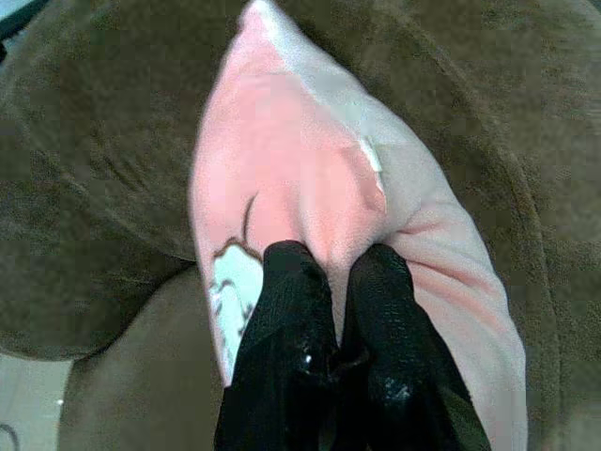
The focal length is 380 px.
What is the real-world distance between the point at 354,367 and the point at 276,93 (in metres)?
0.131

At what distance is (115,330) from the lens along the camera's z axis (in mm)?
620

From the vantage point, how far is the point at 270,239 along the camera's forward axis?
0.356ft

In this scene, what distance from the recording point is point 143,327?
0.619 meters

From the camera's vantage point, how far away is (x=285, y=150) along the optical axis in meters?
0.126

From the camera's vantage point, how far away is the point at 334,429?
0.061 metres

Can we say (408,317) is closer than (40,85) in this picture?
Yes

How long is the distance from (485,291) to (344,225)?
61mm

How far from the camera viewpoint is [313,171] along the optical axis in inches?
4.17

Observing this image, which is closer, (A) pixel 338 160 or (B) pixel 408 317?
(B) pixel 408 317

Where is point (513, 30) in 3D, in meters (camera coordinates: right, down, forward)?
(0.113, -0.101, 0.202)

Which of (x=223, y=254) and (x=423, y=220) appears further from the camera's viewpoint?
(x=223, y=254)

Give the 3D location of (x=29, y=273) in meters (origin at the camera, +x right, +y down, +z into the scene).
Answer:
(-0.366, 0.071, 0.512)

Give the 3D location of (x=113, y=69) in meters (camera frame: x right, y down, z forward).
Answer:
(-0.180, -0.145, 0.364)

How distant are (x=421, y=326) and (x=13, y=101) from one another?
52.1 cm

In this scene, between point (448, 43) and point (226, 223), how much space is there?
0.161m

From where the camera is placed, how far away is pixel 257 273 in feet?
0.370

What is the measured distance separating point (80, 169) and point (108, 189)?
0.123 feet

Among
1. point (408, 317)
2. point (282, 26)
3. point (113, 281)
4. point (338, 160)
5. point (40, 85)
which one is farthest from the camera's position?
point (113, 281)

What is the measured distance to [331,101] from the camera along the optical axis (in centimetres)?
13.7

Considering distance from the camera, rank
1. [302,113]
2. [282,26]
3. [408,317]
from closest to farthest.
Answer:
[408,317]
[302,113]
[282,26]

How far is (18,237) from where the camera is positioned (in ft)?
1.601

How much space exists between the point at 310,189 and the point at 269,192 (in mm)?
23
